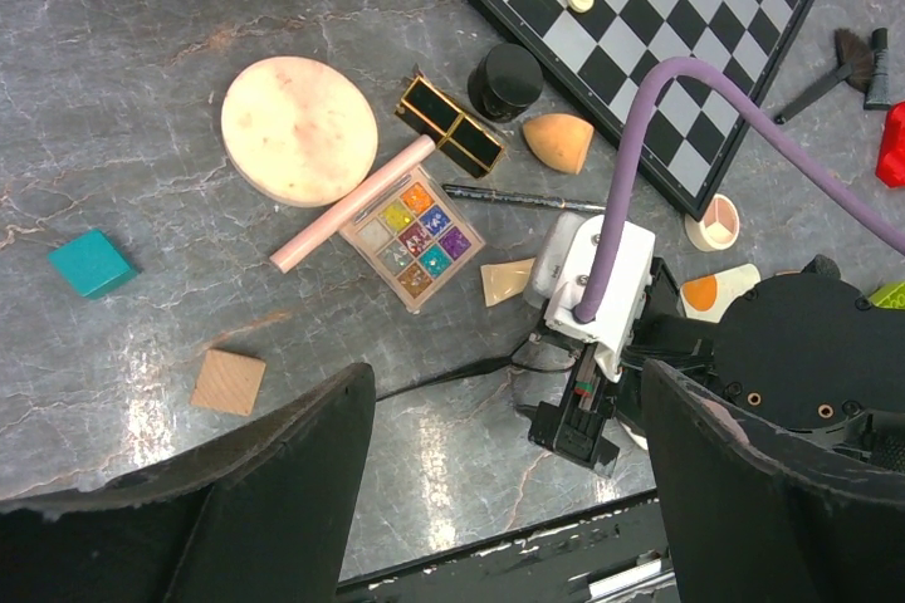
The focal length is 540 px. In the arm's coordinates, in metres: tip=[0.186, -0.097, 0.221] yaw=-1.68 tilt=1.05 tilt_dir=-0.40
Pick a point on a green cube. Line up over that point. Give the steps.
Green cube: at (87, 260)
Spot straight below the gripper: (359, 364)
Gap right in the picture ≈ -0.138 m
Gap up in the picture ≈ 0.053 m
Picture right, in the arm's axes = (cos(yaw), sin(yaw)) = (cos(-1.68), sin(-1.68)) = (-0.109, -0.994)
Picture up, in the arm's axes = (-sin(yaw), cos(yaw)) = (0.994, -0.109)
Move = gap right × picture right + gap up × picture up = -0.138 × (-0.109, -0.994) + 0.053 × (0.994, -0.109) = (0.068, 0.131) m
New position = tip + move = (0.186, -0.097) + (0.068, 0.131) = (0.254, 0.034) m
Length of the move = √(0.068² + 0.131²) = 0.148 m
Lined up already (within 0.02 m)? 0.148 ≥ 0.02, so no
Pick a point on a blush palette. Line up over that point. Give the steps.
Blush palette: at (412, 238)
Spot straight below the gripper: (359, 364)
Gap right in the picture ≈ 0.031 m
Gap up in the picture ≈ 0.083 m
Picture right, in the arm's axes = (cos(yaw), sin(yaw)) = (cos(-1.68), sin(-1.68)) = (-0.109, -0.994)
Picture up, in the arm's axes = (-sin(yaw), cos(yaw)) = (0.994, -0.109)
Move = gap right × picture right + gap up × picture up = 0.031 × (-0.109, -0.994) + 0.083 × (0.994, -0.109) = (0.079, -0.040) m
New position = tip + move = (0.186, -0.097) + (0.079, -0.040) = (0.265, -0.137) m
Length of the move = √(0.079² + (-0.040)²) = 0.089 m
Lined up already (within 0.02 m)? 0.089 ≥ 0.02, so no
